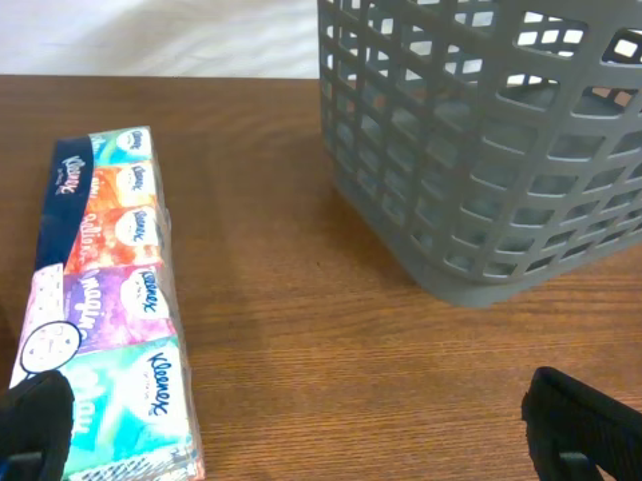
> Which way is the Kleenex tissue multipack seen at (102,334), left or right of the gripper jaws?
Hmm, left.
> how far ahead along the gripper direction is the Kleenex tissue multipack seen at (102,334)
Approx. 9.2 cm.
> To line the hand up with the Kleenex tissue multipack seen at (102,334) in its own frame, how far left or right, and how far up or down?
It's 10.0 cm left and 5.7 cm down in the gripper's frame.
